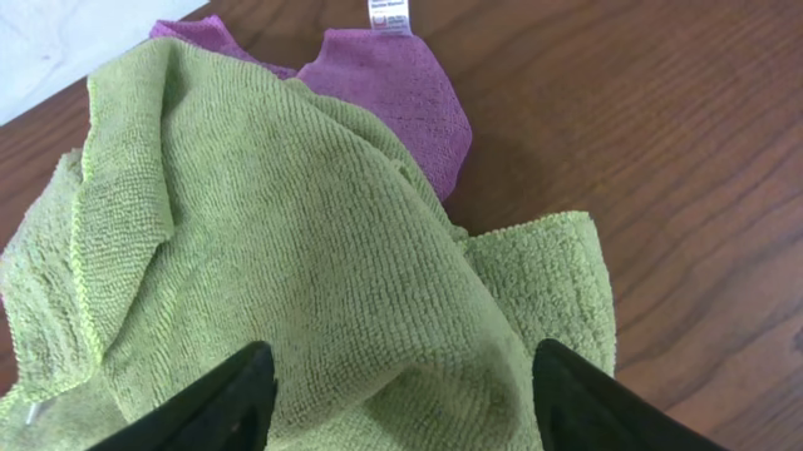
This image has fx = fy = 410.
Is the pixel column number of the rumpled green cloth at (277, 226) higher than that of the image's centre column?
No

Which side of the image centre has room free of the rumpled green cloth at (277, 226), right or left?
Right

